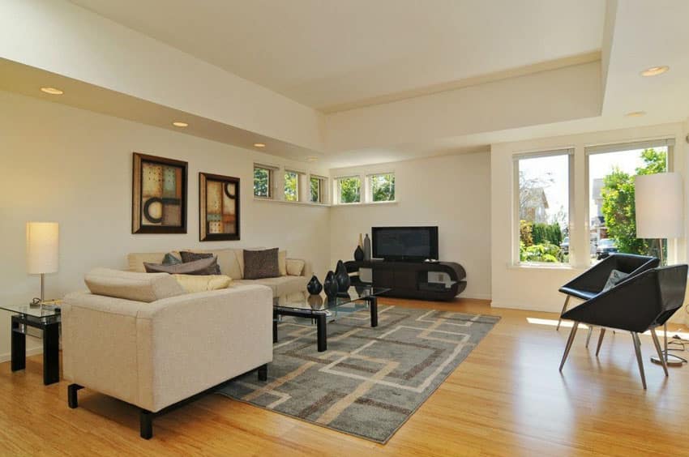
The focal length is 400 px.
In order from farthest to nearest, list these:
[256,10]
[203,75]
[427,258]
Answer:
1. [427,258]
2. [203,75]
3. [256,10]

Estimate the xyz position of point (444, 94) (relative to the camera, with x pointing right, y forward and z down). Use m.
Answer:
(1.30, 5.22, -1.75)

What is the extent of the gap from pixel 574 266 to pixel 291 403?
170 inches

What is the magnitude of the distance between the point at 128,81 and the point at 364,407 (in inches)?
131

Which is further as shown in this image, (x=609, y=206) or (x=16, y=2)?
(x=609, y=206)

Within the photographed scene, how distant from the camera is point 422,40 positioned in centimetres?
377

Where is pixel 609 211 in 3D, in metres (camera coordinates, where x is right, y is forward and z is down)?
(3.32, 5.02, -0.21)

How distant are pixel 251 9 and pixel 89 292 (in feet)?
8.05

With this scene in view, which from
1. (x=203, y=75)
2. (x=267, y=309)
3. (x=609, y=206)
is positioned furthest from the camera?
(x=609, y=206)

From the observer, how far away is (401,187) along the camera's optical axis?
6.98m

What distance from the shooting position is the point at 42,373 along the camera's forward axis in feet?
10.1

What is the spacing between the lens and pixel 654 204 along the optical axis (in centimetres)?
369

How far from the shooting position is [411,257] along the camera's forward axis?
6.55 m

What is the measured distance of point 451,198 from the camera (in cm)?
651

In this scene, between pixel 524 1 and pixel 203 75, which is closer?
pixel 524 1

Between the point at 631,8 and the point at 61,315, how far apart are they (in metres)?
3.97

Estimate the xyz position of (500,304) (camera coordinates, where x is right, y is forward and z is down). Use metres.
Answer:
(2.17, 5.58, 1.06)

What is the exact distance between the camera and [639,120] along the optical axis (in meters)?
4.52

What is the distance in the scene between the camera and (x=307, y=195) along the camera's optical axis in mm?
7156

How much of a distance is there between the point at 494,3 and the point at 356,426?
322 cm

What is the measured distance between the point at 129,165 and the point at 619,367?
4.99m

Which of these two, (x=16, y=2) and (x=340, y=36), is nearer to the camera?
(x=16, y=2)

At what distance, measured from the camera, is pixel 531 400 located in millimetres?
2496
